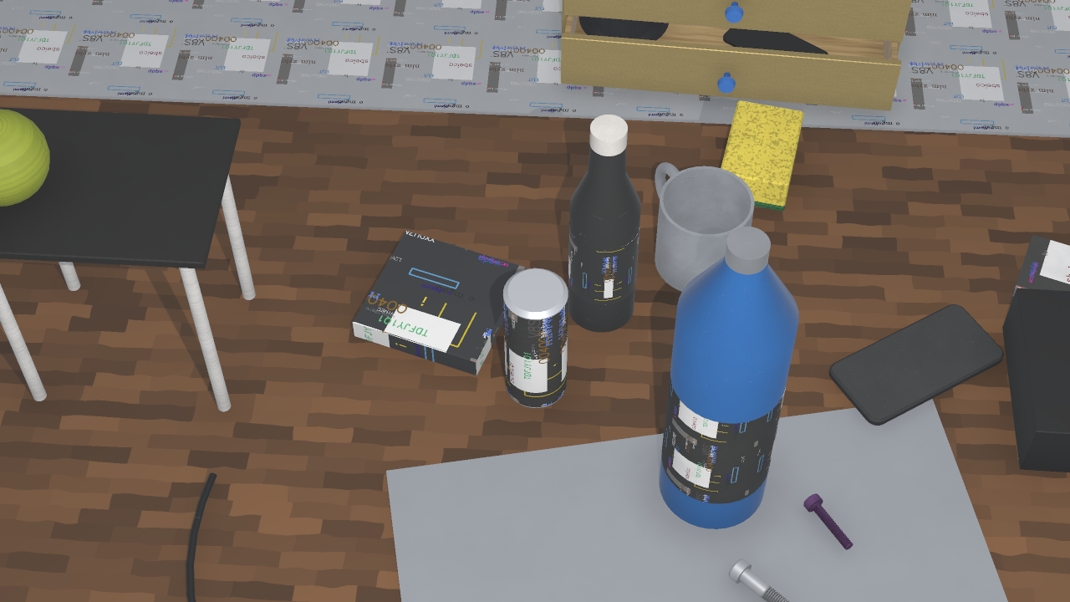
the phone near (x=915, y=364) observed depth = 1.42 meters.
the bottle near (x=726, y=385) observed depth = 1.17 meters.
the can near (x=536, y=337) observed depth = 1.33 meters.
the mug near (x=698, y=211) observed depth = 1.52 meters.
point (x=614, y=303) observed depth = 1.43 meters.
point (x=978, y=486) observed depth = 1.36 meters.
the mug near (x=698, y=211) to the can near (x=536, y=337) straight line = 0.27 meters.
